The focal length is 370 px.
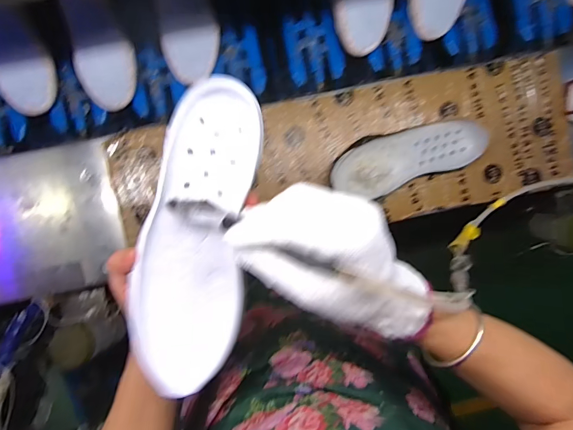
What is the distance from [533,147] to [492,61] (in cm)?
16.4

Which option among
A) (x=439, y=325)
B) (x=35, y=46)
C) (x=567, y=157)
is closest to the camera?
(x=439, y=325)

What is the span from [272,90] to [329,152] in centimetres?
27.9

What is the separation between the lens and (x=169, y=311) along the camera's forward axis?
311mm

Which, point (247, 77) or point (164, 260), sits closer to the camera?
point (164, 260)

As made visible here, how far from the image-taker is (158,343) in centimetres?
30.3

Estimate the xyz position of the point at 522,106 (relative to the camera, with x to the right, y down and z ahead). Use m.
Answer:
(0.406, -0.186, 0.640)

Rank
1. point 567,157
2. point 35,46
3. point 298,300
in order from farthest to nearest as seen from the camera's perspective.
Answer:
point 567,157 → point 35,46 → point 298,300

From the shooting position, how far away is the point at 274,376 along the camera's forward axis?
1.300 feet

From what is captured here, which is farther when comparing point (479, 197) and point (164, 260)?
point (479, 197)

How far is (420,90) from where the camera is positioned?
2.041 ft

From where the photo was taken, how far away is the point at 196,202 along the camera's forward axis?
0.313 metres

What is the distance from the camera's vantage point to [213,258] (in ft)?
1.082

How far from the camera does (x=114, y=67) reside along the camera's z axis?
602mm

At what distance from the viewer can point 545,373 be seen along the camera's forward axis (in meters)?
0.307

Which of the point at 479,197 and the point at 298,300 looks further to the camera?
the point at 479,197

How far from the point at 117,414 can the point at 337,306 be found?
0.828 feet

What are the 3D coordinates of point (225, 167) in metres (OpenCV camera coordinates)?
(-0.053, -0.041, 0.321)

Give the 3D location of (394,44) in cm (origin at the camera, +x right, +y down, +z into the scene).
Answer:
(18.9, -29.8, 65.0)

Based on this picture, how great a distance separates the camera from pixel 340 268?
23.7 cm

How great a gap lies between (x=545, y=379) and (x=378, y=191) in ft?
1.158

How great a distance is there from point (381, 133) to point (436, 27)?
20.9 centimetres

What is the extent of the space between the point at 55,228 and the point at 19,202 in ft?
0.285
